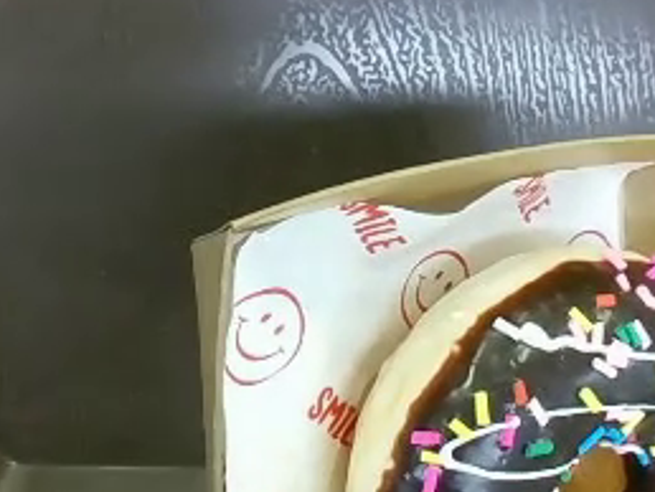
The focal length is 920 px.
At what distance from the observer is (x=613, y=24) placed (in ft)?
0.929

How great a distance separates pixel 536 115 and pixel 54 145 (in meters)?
0.152

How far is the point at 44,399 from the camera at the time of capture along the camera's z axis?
0.295 meters

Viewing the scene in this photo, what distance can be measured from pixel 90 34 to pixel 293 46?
0.063 metres

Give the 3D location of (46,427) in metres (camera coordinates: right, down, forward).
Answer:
(-0.095, 0.061, 0.298)

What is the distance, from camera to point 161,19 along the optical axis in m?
0.273

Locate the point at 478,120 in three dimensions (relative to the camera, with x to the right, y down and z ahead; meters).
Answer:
(0.048, -0.040, 0.286)

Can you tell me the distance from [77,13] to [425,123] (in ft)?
0.369

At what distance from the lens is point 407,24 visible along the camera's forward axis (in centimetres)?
27.8

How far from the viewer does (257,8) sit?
0.901ft

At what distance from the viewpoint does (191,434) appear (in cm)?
30.1

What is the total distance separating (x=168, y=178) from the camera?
283 mm

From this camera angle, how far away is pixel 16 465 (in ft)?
0.982

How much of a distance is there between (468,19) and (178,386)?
0.151 metres
